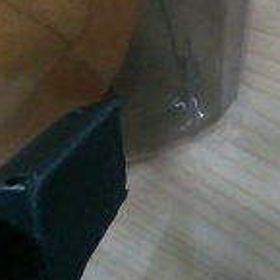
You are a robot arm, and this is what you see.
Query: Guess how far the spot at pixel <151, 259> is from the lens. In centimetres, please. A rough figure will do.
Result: 12 cm.
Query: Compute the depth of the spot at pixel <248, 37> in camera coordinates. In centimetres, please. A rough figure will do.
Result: 15 cm.
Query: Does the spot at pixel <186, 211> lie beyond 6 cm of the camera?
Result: Yes.
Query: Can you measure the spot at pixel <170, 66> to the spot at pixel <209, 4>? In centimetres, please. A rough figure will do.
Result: 3 cm.
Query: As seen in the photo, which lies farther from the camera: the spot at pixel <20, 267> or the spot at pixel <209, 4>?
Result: The spot at pixel <209, 4>.
